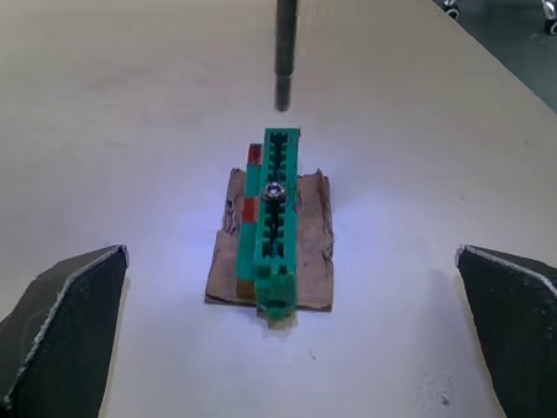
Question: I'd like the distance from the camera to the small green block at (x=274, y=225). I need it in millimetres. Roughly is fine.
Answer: 106

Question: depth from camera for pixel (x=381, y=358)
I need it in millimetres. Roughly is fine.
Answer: 96

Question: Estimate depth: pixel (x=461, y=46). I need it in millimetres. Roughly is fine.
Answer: 179

